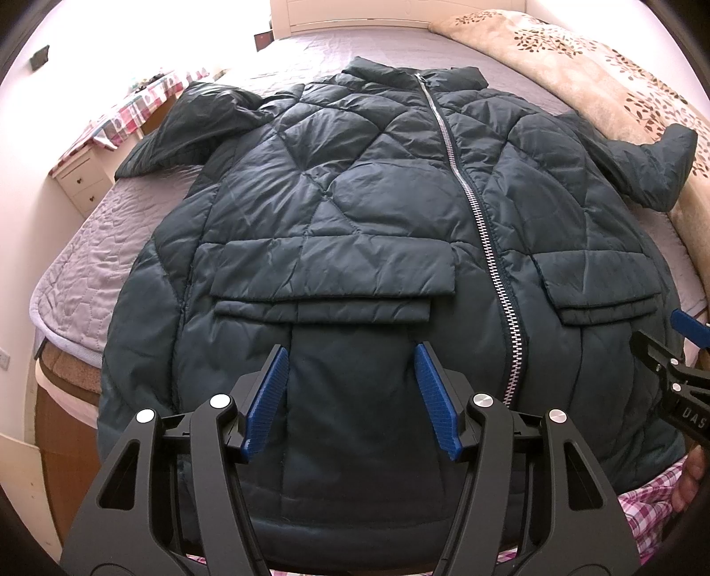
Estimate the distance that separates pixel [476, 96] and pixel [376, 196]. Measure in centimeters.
roughly 27.6 cm
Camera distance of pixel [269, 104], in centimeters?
roughly 29.5 cm
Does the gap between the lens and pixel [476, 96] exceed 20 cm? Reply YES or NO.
YES
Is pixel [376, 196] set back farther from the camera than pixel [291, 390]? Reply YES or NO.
YES
